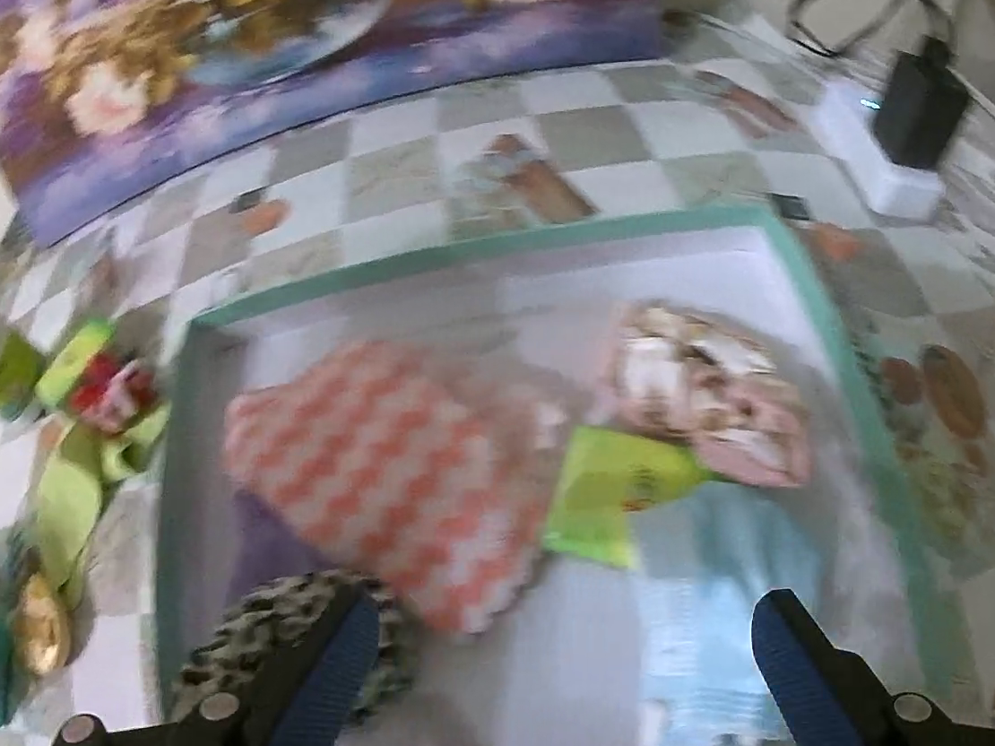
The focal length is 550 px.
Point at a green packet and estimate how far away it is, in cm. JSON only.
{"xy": [605, 492], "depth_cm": 18.7}
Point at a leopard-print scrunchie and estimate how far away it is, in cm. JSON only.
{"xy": [263, 616], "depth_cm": 15.6}
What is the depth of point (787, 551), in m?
0.165
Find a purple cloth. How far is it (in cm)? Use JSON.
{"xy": [255, 537], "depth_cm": 18.4}
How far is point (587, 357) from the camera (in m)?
0.236
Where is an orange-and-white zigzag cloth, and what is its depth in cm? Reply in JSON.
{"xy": [389, 455], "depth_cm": 18.3}
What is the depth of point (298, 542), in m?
0.185
